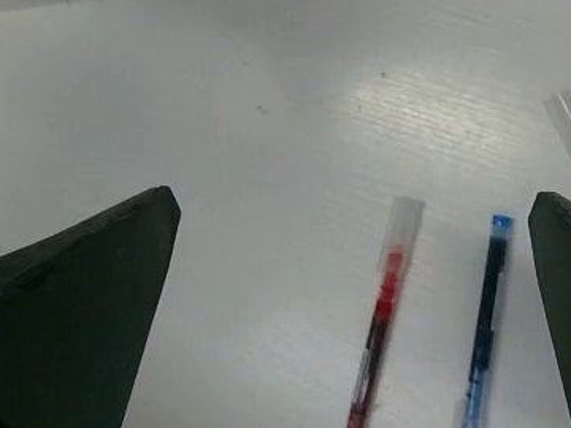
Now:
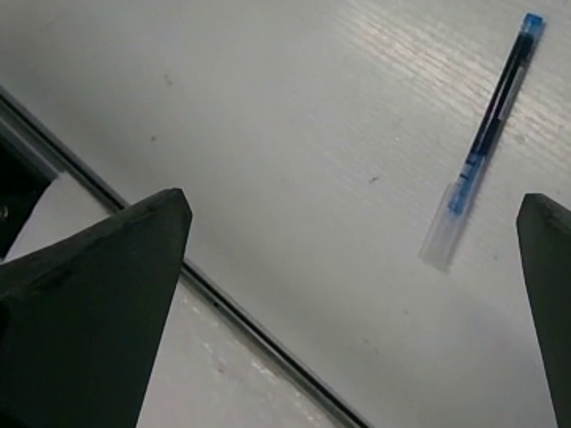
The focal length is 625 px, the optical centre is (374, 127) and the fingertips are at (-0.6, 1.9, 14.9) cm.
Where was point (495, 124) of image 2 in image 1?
[489, 336]
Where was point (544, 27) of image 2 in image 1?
[513, 225]
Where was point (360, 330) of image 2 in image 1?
out of view
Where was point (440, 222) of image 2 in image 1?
out of view
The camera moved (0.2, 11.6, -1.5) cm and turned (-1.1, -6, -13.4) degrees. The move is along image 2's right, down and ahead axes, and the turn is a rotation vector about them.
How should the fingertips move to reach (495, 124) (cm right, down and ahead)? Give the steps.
Match in image 1: (489, 336)
Lens distortion: small
Corrected for the turn = (489, 336) rotated by (1.1, 6, 13.4) degrees = (505, 356)
Disparity in y = 356 - 124 = 232 px
Pixels from centre = 356 - 127 = 229 px
Depth = (focal length * move down - pixels from centre * move ahead) / disparity = (625 * 11.6 - 229 * (-1.5)) / 232 = (7250 - (-343.5)) / 232 = 7593.5 / 232 = 32.7 cm
Right of the camera = (x - centre x) * depth / focal length = (495 - 374) * 32.7 / 625 = 6.3 cm
Down from the camera = (y - centre y) * depth / focal length = (124 - 127) * 32.7 / 625 = -0.2 cm
Offset = (right, down, depth) - fingertips = (6.3, -0.2, 32.7) - (-0.6, 1.9, 14.9) = (6.9, -2.1, 17.8) cm
Between the fingers? no
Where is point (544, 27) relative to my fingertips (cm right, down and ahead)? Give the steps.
Match in image 1: (513, 225)
Lens distortion: small
Corrected for the turn = (513, 225) rotated by (1.1, 6, 13.4) degrees = (556, 253)
Disparity in y = 253 - 27 = 226 px
Pixels from centre = 253 - 127 = 126 px
Depth = (focal length * move down - pixels from centre * move ahead) / disparity = (625 * 11.6 - 126 * (-1.5)) / 226 = (7250 - (-189)) / 226 = 7439 / 226 = 32.9 cm
Right of the camera = (x - centre x) * depth / focal length = (544 - 374) * 32.9 / 625 = 8.9 cm
Down from the camera = (y - centre y) * depth / focal length = (27 - 127) * 32.9 / 625 = -5.3 cm
Offset = (right, down, depth) - fingertips = (8.9, -5.3, 32.9) - (-0.6, 1.9, 14.9) = (9.5, -7.2, 18.0) cm
Between the fingers? no
